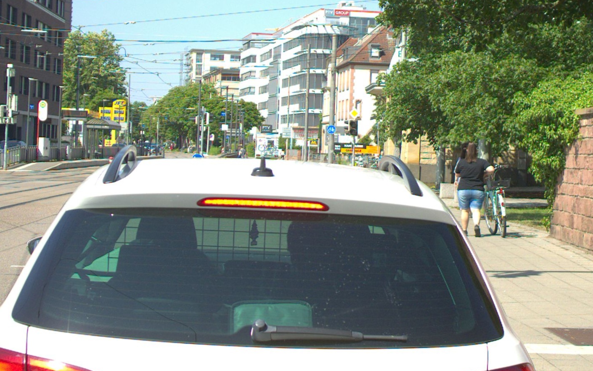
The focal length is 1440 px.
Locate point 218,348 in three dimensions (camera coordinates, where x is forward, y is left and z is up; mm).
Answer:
(3656, 199, -410)

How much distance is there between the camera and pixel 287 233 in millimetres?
3889

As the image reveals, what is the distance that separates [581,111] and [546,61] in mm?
17035

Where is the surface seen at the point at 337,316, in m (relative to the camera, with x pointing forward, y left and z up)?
(3.69, -0.10, -0.33)

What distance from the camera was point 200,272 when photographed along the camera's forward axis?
3.66 metres

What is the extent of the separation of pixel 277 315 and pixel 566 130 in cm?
1880

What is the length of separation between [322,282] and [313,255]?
96 millimetres

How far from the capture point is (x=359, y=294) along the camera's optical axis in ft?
12.2

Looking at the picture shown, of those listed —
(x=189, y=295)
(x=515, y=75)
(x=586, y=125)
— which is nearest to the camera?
(x=189, y=295)

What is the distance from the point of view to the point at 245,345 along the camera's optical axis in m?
3.72

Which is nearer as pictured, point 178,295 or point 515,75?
point 178,295

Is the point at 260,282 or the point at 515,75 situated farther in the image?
the point at 515,75

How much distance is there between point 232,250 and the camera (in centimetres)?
380

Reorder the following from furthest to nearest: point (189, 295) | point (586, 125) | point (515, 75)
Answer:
point (515, 75) > point (586, 125) > point (189, 295)

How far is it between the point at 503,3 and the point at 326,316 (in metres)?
26.3

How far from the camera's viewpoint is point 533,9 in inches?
1298

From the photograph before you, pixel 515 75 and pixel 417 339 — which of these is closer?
pixel 417 339

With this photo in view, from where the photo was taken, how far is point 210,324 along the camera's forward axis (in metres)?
3.81

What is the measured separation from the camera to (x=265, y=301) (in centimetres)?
390

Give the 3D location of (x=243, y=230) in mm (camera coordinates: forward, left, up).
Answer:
(3717, 136, -115)

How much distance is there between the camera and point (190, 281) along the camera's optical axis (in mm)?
3790

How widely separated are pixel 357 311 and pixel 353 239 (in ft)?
0.77

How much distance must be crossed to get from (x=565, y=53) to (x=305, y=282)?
124ft
